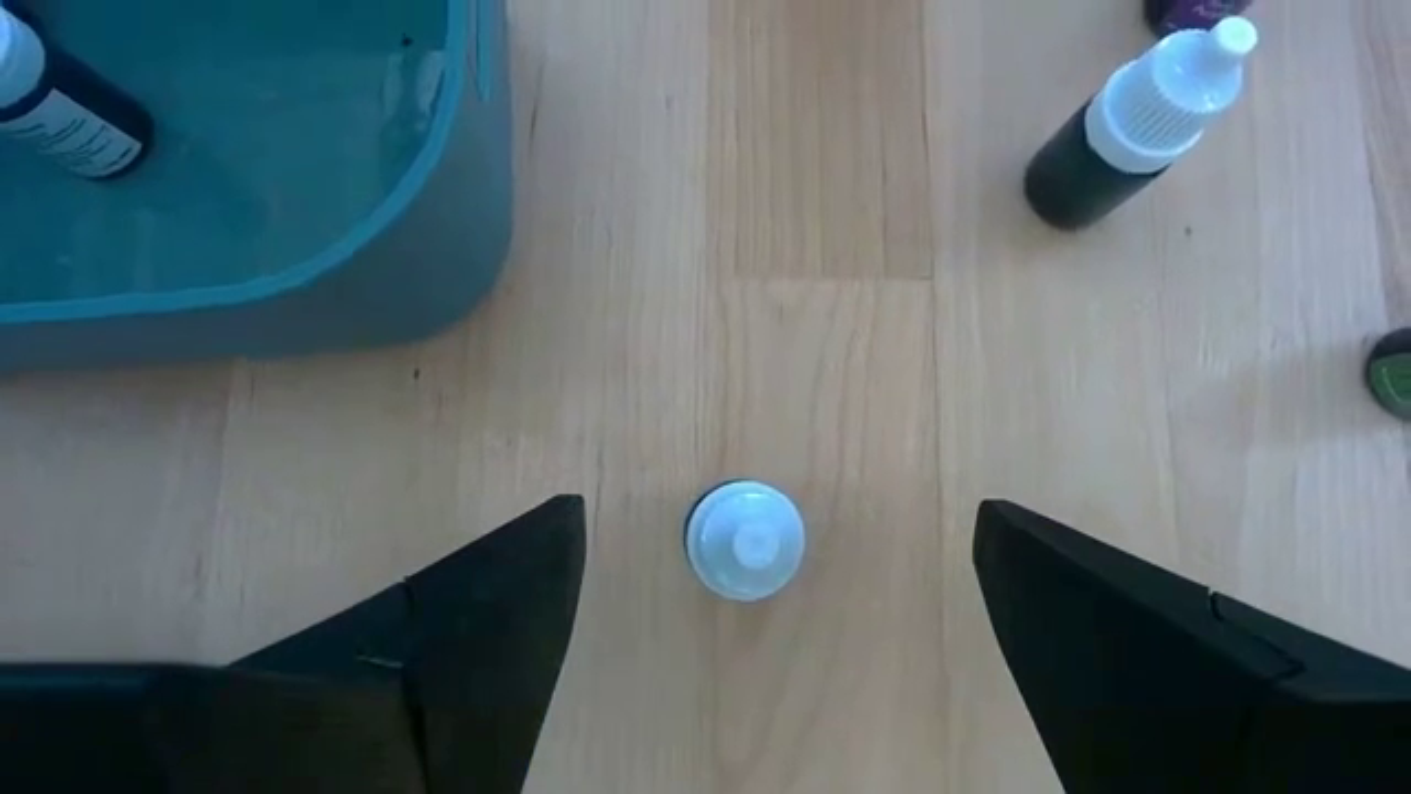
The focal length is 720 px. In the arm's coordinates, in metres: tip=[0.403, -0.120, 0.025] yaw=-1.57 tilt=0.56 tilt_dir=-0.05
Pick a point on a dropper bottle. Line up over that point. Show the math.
Dropper bottle: pixel (1129, 133)
Going straight down, the gripper lands at: (777, 528)
Error right in the picture ~ 0.058 m
Error up in the picture ~ 0.064 m
Picture right, in the arm's axes = (cos(yaw), sin(yaw)) = (cos(-1.57), sin(-1.57)) = (0.001, -1.000)
Picture up, in the arm's axes = (-sin(yaw), cos(yaw)) = (1.000, 0.001)
Move = error right * picture right + error up * picture up = 0.058 * (0.001, -1.000) + 0.064 * (1.000, 0.001) = (0.064, -0.058) m
Target = tip + move = (0.403, -0.120) + (0.064, -0.058) = (0.467, -0.178) m
Length of the move = sqrt(0.064**2 + (-0.058)**2) = 0.086 m
Lined up before the move (within 0.02 m)? 0.086 >= 0.02, so no
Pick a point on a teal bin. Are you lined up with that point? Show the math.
Teal bin: pixel (300, 232)
Going straight down, the gripper lands at: (777, 528)
Error right in the picture ~ -0.093 m
Error up in the picture ~ 0.060 m
Picture right, in the arm's axes = (cos(yaw), sin(yaw)) = (cos(-1.57), sin(-1.57)) = (0.001, -1.000)
Picture up, in the arm's axes = (-sin(yaw), cos(yaw)) = (1.000, 0.001)
Move = error right * picture right + error up * picture up = -0.093 * (0.001, -1.000) + 0.060 * (1.000, 0.001) = (0.060, 0.093) m
Target = tip + move = (0.403, -0.120) + (0.060, 0.093) = (0.463, -0.027) m
Length of the move = sqrt(0.060**2 + 0.093**2) = 0.111 m
Lined up (within 0.02 m)? 0.111 >= 0.02, so no
